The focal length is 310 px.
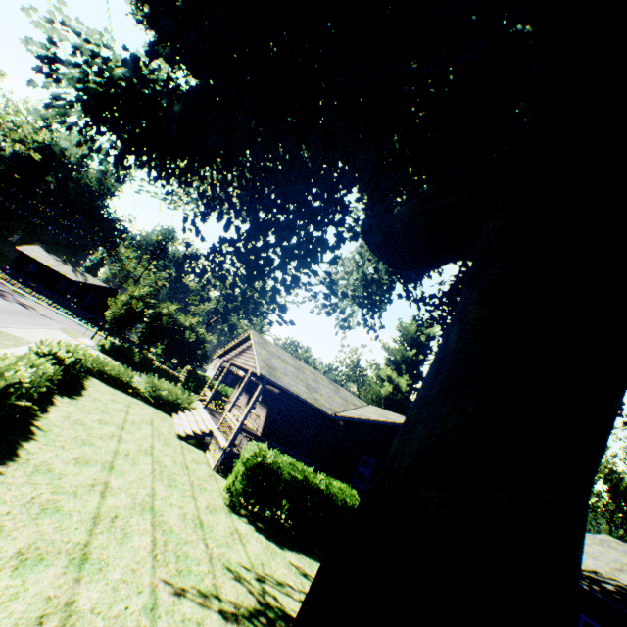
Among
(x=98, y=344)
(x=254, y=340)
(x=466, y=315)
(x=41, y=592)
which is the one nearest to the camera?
(x=466, y=315)

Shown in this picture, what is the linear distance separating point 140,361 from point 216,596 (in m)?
28.2

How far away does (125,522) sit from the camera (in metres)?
6.98

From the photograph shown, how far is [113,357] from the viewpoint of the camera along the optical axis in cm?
2877

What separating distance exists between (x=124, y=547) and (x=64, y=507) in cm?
149

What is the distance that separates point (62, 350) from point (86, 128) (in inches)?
430

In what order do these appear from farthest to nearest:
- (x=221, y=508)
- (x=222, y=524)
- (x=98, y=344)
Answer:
(x=98, y=344) → (x=221, y=508) → (x=222, y=524)

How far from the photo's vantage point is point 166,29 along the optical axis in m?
3.69

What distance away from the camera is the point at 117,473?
8.84 m

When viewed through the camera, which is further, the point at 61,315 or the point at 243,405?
the point at 61,315

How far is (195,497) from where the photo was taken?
1010cm

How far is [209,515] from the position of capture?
30.8 feet

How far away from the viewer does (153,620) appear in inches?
197

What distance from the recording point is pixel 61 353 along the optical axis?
1309cm

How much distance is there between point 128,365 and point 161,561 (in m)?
26.3

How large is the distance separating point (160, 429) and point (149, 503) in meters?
7.49

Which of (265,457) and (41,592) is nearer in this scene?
(41,592)

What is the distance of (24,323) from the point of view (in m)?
21.6

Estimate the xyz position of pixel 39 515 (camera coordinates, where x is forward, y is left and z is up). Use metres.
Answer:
(5.82, 5.08, -3.75)

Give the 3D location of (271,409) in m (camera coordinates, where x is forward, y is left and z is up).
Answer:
(24.11, 3.20, -7.35)

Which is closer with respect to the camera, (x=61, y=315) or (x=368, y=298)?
(x=368, y=298)

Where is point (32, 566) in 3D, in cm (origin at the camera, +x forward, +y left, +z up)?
(477, 427, -386)

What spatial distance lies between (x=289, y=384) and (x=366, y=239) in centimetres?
961
